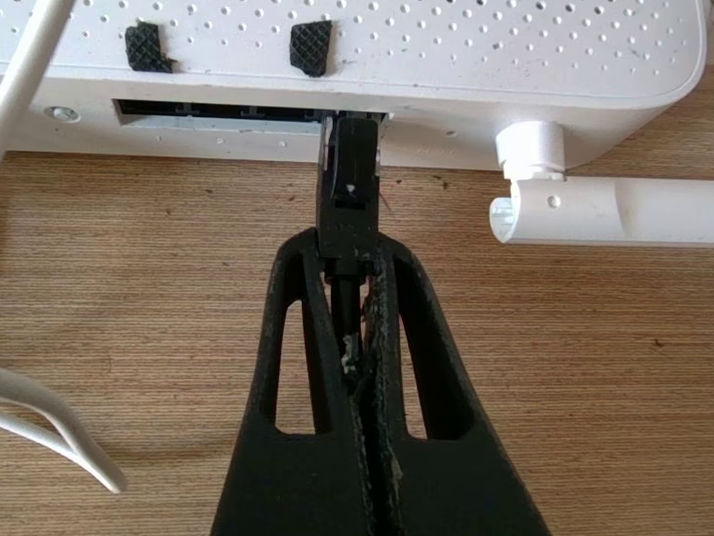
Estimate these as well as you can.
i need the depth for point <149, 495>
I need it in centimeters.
Around 12.4 centimeters

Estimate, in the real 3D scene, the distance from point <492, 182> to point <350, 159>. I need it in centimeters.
Around 5.5 centimeters

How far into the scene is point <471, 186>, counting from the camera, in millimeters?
Around 159 millimeters

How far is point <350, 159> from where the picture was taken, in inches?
Around 4.6 inches

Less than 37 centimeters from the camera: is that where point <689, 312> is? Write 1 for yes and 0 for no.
1

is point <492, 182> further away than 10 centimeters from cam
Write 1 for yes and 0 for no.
1

